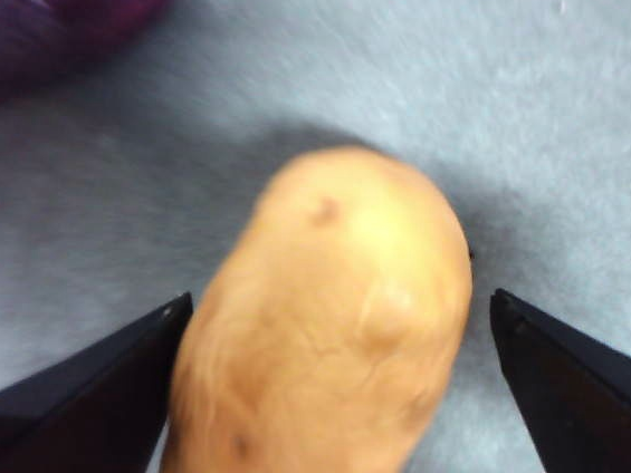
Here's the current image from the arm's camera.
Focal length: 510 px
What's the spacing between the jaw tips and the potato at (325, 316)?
About 3.8 cm from the potato at (325, 316).
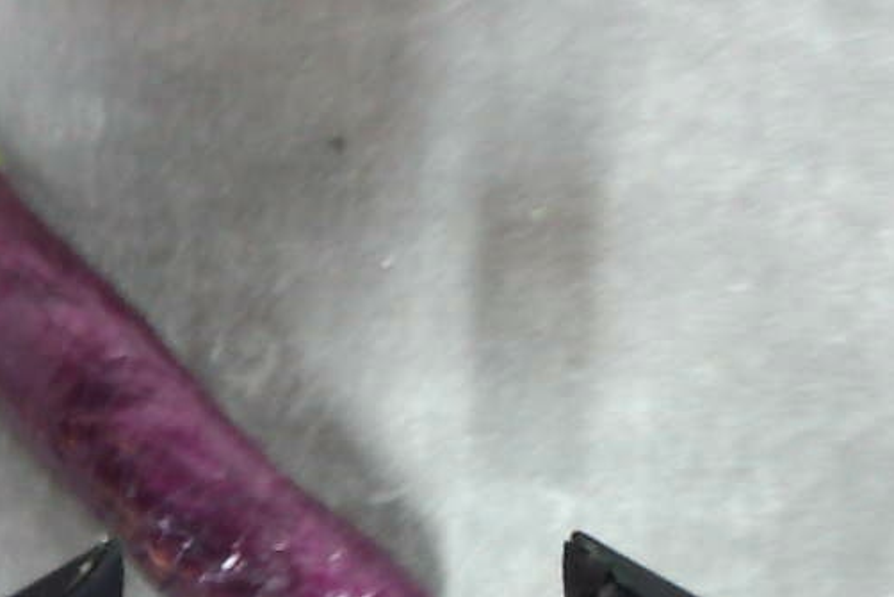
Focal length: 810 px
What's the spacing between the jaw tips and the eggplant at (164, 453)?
About 4.1 cm from the eggplant at (164, 453).
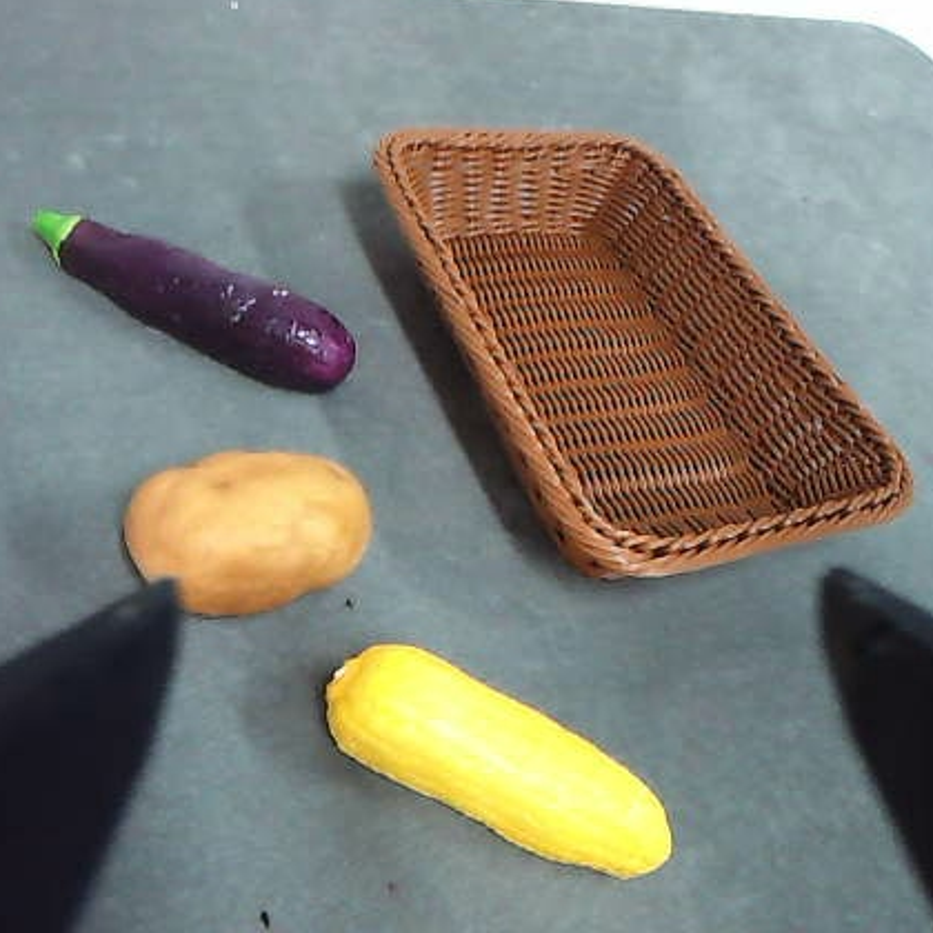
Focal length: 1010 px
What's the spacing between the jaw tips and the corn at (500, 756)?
About 23.3 cm from the corn at (500, 756).
